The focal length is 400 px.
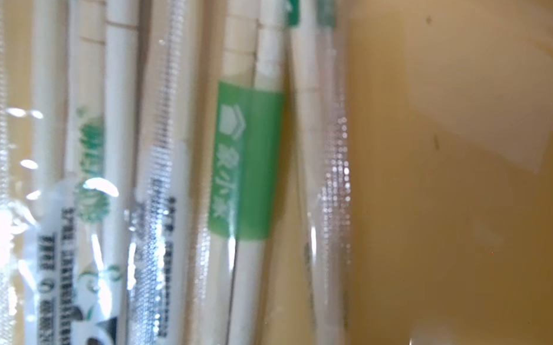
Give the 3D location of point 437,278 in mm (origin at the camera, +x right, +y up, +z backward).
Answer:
(34, -21, -78)

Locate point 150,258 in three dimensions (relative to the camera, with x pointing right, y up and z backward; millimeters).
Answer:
(-25, -17, -87)

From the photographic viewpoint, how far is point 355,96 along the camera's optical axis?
2.87 inches

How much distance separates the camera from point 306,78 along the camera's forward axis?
7.3 centimetres

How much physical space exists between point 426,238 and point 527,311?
27mm

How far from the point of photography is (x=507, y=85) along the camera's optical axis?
0.222ft

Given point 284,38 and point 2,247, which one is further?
point 2,247

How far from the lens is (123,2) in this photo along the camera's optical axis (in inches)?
3.05

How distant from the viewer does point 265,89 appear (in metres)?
0.075

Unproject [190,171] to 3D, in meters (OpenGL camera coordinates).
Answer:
(-0.016, 0.000, -0.082)

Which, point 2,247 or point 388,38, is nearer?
point 388,38

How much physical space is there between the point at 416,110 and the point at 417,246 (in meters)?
0.026

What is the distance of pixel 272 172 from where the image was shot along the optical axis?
7.9 centimetres

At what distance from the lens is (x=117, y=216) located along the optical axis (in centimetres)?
8.6

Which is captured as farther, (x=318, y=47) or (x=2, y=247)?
(x=2, y=247)

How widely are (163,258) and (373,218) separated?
0.143ft

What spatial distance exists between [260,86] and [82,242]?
0.047m

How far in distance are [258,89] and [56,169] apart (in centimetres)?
4.3

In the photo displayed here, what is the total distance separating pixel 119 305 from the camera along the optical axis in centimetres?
9.0

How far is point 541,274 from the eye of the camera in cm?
7.3
